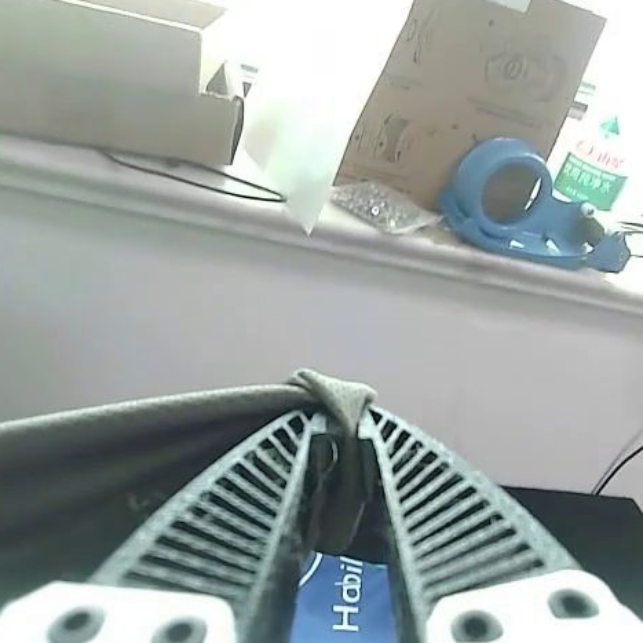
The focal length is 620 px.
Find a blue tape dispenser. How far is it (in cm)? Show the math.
Location: (558, 233)
Edges: (461, 159), (576, 268)
Size in pixels = sqrt((576 - 461)**2 + (268 - 159)**2) = 158 px
Physical size ~ 13.0 cm
Depth = focal length * physical size / size in pixels = 620 * 13.0 / 158 = 51.0 cm
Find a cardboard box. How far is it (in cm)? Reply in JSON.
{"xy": [481, 68], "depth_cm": 47.9}
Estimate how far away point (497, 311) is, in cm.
53.9
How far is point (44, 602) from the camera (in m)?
0.074
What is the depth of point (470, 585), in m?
0.083
